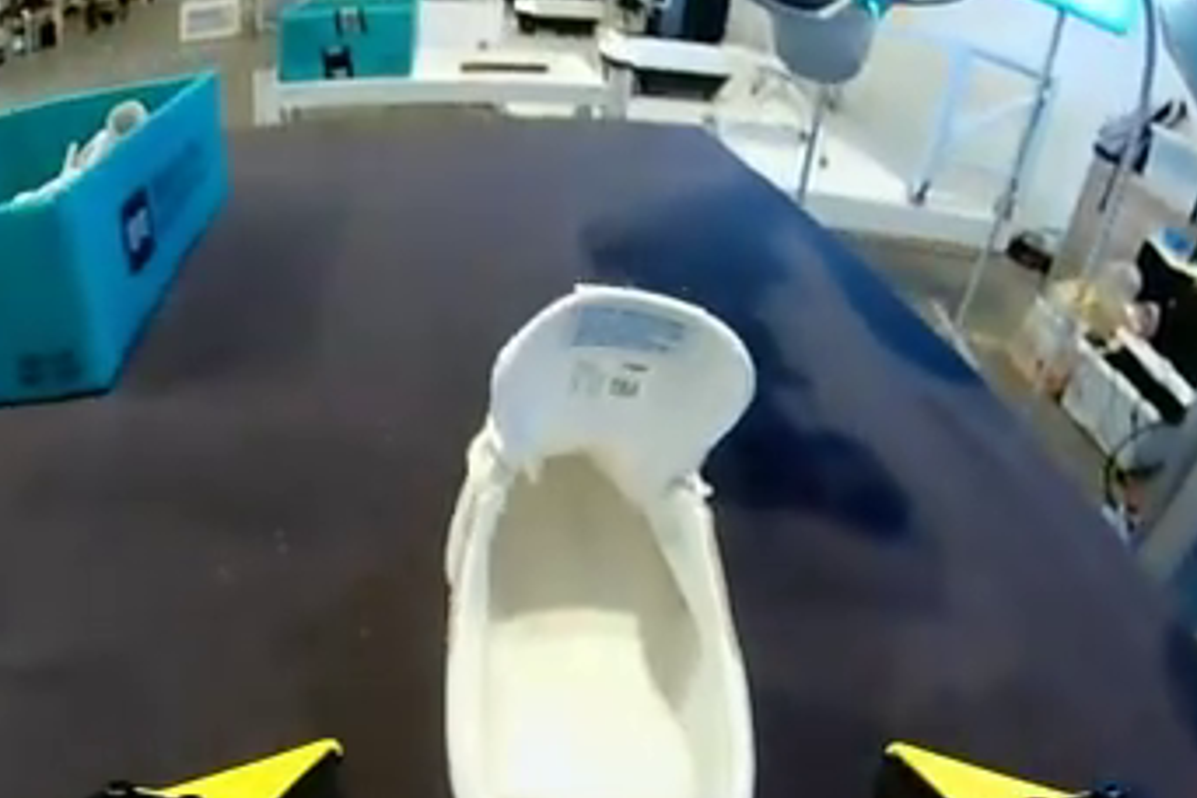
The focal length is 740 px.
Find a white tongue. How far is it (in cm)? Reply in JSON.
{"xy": [631, 379], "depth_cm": 21.0}
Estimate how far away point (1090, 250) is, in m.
2.474
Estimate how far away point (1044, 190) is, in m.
2.877
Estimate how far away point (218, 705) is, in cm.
26.2
